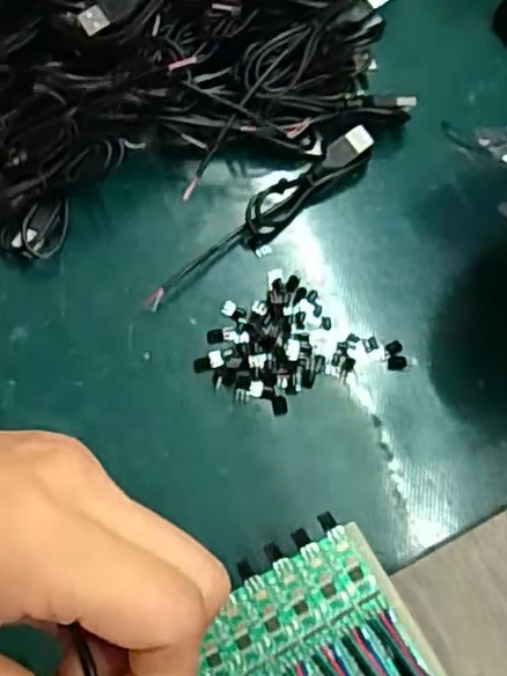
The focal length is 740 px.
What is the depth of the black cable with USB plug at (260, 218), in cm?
36.9
